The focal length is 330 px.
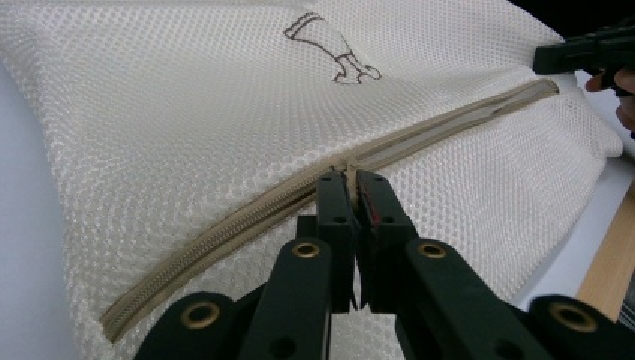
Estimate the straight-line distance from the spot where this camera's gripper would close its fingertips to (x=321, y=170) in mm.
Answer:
30

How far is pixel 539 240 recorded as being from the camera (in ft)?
0.706

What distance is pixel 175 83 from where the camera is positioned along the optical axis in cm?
18.7

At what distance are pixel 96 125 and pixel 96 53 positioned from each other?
0.185 feet

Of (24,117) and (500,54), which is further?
(500,54)

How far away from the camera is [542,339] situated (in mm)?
56

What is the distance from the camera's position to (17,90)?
169 millimetres

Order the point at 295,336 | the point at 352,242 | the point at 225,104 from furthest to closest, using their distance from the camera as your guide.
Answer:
1. the point at 225,104
2. the point at 352,242
3. the point at 295,336

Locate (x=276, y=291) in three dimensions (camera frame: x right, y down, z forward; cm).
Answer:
(-0.8, 2.1, 6.1)

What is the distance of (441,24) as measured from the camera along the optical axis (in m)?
0.286

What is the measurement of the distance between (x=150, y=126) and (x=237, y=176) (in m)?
0.071

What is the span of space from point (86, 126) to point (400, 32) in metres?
0.255

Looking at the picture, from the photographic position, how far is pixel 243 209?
106 millimetres

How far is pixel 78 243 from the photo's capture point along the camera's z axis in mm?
95

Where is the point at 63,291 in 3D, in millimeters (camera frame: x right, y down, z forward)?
(-100, 44, 127)

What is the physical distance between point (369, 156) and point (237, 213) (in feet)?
0.269

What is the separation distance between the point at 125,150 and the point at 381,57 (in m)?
0.218

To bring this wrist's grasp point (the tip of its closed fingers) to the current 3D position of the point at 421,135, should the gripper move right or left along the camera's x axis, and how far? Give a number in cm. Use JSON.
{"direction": "right", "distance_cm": 4.9}

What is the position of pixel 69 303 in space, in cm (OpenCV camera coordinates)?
(-6.7, 3.3, 8.7)

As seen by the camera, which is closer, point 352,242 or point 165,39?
point 352,242

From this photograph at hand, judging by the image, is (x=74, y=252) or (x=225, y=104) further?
(x=225, y=104)

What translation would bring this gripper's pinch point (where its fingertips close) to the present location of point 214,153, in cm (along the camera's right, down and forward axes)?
(-5.3, -1.9, 2.4)

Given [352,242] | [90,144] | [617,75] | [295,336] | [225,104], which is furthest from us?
[617,75]

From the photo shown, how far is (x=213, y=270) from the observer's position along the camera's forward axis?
0.097m

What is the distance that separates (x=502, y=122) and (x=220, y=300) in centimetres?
23.6

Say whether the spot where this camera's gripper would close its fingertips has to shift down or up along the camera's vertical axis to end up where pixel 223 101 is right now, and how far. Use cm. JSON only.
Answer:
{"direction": "up", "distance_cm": 5.3}

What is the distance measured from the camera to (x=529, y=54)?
28.6cm
